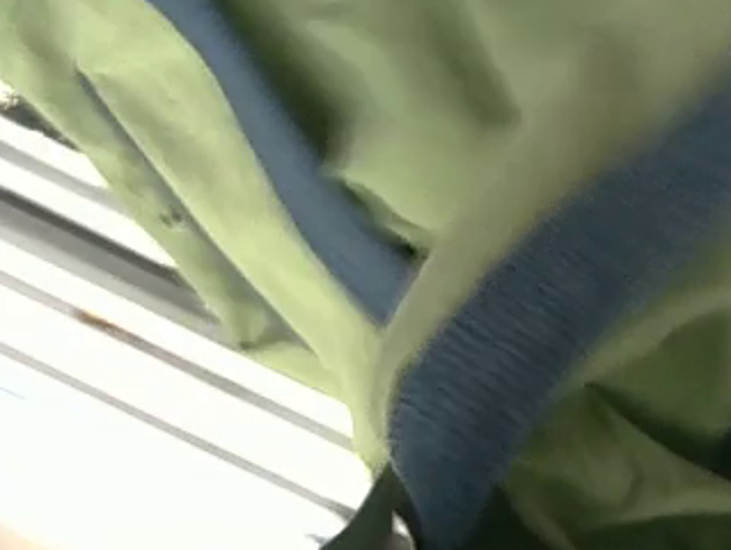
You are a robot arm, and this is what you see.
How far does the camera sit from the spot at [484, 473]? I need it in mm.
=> 116 mm.
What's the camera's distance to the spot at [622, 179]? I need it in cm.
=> 13.1 cm.
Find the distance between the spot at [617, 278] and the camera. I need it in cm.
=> 12.6 cm.
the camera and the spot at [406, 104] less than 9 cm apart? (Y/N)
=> N.
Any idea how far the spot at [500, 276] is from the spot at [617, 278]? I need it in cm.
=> 1.8 cm.
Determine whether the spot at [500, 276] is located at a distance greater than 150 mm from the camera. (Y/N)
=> N.
